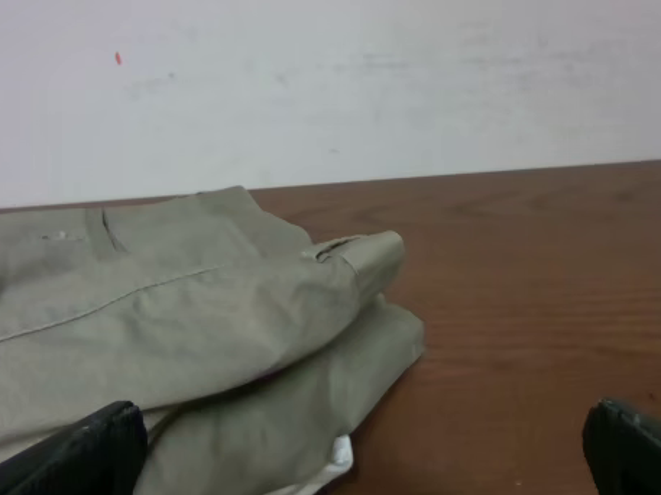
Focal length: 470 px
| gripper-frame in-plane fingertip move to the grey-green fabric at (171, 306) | 7.6 cm left; 2.7 cm down |
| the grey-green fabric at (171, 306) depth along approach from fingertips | 8.7 cm |
